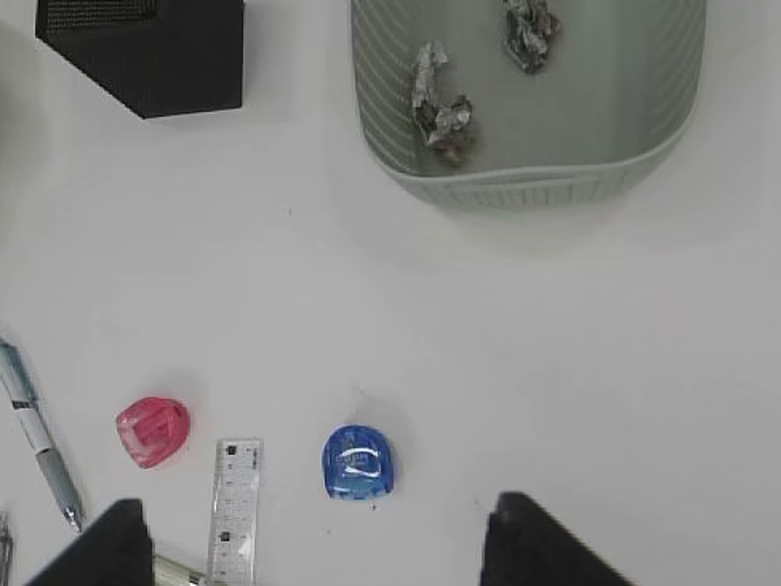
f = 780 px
For the pen holder near (165, 56), what's the left/right correction for the gripper?
a: left by 72 mm
b: right by 72 mm
Answer: a
Tell me how much farther the gripper must advance to line up with the green basket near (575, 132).
a: 159 mm
b: 335 mm
c: 75 mm
Answer: b
Which way, up or down in the wrist camera picture, should the jaws move so they point straight at the pen holder near (165, 56)?
a: down
b: up
Answer: b
How far from the tips of my gripper is the ruler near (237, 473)?
a: 349 mm
b: 242 mm
Answer: a
How far forward of the tool tip is the blue pencil sharpener, along the tool axis?
a: 265 mm
b: 519 mm
Answer: a
gripper pushed 300 mm where it points... still short of the pen holder near (165, 56)?
a: No
b: Yes
Answer: b
What lateral offset separates the green basket from the gripper's fingertips?
a: right by 149 mm
b: left by 149 mm
Answer: a
